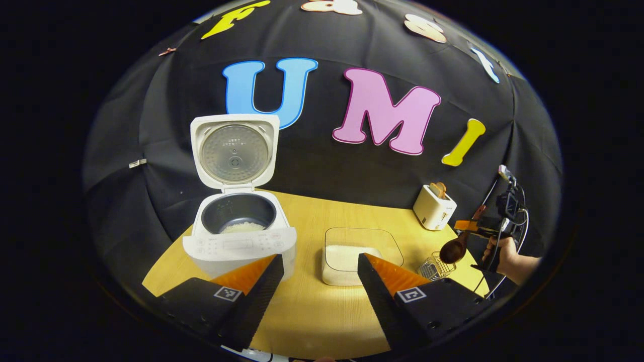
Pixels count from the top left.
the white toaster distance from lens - 0.563 m
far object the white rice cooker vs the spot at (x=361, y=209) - The spot at (x=361, y=209)
